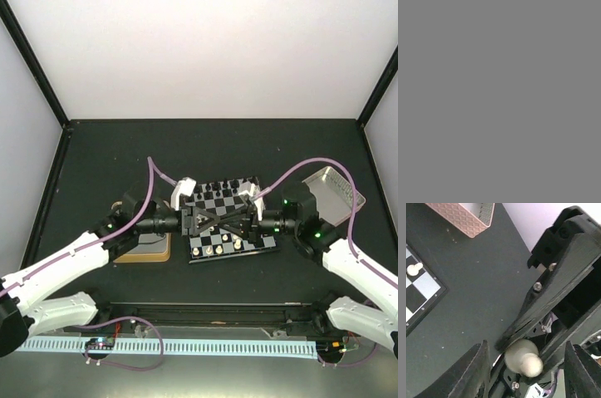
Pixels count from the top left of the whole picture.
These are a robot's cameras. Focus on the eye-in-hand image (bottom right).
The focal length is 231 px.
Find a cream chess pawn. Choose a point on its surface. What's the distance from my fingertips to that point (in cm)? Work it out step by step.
Where the fingertips would meet: at (528, 355), depth: about 9.6 cm
Cream chess pawn: at (524, 359), depth: about 9.8 cm
Ahead = object depth - fingertip depth = 9.8 - 9.6 = 0.2 cm
Right of the fingertips: about -0.1 cm
Down from the fingertips: about 0.2 cm
Straight-line distance = sqrt(ahead^2 + right^2 + down^2) = sqrt(0.2^2 + (-0.1)^2 + 0.2^2) = 0.3 cm
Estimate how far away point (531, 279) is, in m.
0.633
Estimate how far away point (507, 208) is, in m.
0.704
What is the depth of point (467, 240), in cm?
47.4
